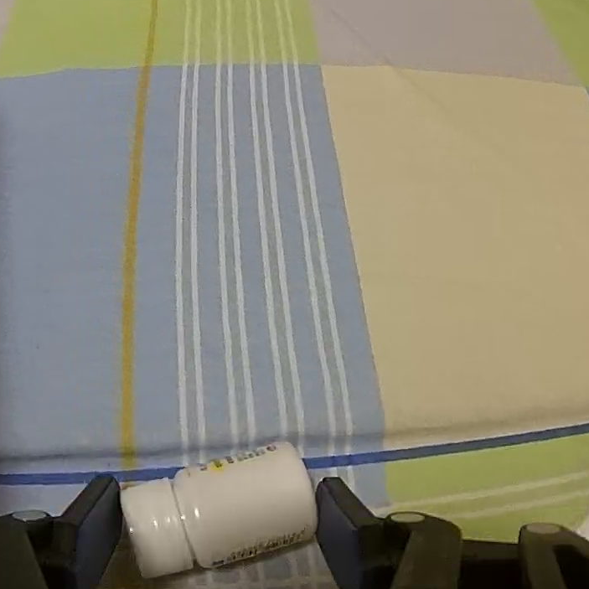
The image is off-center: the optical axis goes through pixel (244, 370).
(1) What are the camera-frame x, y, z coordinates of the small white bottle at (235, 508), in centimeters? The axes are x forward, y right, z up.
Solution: (13.3, 0.2, -3.6)
